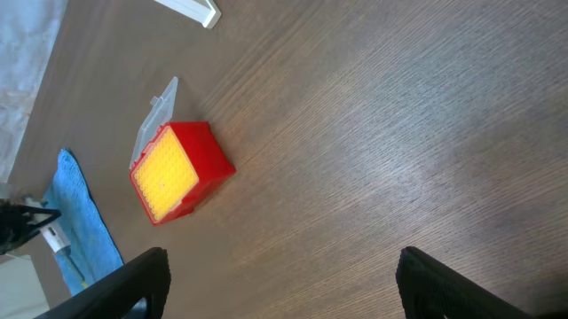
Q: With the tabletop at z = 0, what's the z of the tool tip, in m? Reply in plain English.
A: To bring its tips level with the tabletop, the hand must descend 0.196 meters.
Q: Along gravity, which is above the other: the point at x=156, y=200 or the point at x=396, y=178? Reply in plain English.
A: Of the point at x=156, y=200 and the point at x=396, y=178, the point at x=156, y=200 is higher.
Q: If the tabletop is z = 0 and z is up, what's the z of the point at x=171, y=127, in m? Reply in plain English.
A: Relative to the tabletop, the height of the point at x=171, y=127 is 0.057 meters.
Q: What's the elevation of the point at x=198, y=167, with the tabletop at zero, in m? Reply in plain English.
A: The point at x=198, y=167 is 0.053 meters above the tabletop.
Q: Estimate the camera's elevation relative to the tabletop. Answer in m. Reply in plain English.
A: The lens's height over the tabletop is 0.275 meters.
